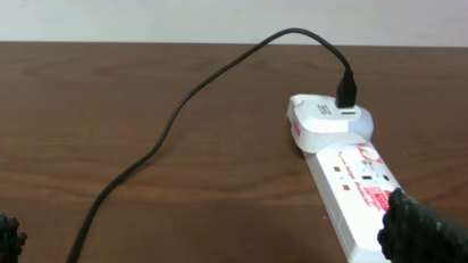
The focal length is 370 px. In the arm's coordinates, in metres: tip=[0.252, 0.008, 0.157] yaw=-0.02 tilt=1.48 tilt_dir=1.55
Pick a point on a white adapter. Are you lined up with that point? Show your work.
White adapter: at (356, 182)
Where the gripper would land, going straight down: below the image
Offset right in the image ≈ 0.142 m
Offset up in the image ≈ 0.168 m
Image right, in the arm's axes = (cos(yaw), sin(yaw)) = (cos(-0.02), sin(-0.02)) = (1.000, -0.020)
Image up, in the arm's axes = (-sin(yaw), cos(yaw)) = (0.020, 1.000)
Move = offset right * image right + offset up * image up = 0.142 * (1.000, -0.020) + 0.168 * (0.020, 1.000) = (0.145, 0.165) m
Goal = tip + move = (0.252, 0.008) + (0.145, 0.165) = (0.397, 0.173) m
Length of the move = sqrt(0.145^2 + 0.165^2) = 0.220 m
Lined up (within 0.02 m)? 0.220 >= 0.02, so no
